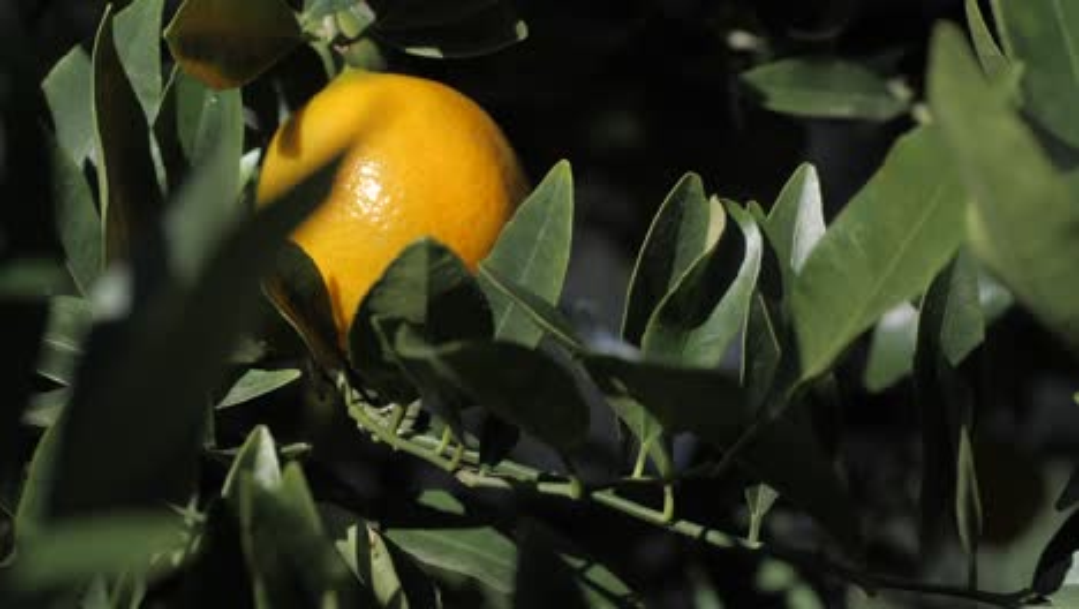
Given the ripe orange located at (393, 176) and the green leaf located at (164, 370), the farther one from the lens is the ripe orange.
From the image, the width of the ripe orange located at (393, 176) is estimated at 61 millimeters.
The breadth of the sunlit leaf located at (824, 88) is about 19 millimeters.
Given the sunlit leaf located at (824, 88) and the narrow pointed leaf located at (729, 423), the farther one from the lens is the sunlit leaf.
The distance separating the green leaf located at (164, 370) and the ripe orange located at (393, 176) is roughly 235 millimeters.
